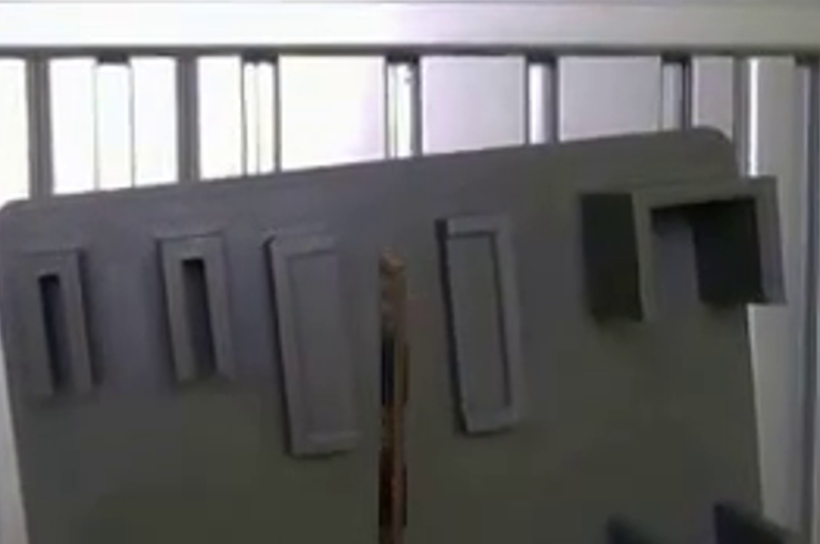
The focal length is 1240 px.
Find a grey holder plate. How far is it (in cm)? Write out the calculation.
Pixel: (189, 323)
Endpoints: (26, 506), (756, 454)
Apparent span = √((756 - 26)² + (506 - 454)²) = 732 px
Actual span ≈ 20.6 cm
Depth = focal length × actual span / apparent span = 1240 × 20.6 / 732 = 34.9 cm
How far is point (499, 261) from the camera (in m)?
0.33
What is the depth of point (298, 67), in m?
0.34
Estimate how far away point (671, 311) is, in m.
0.35
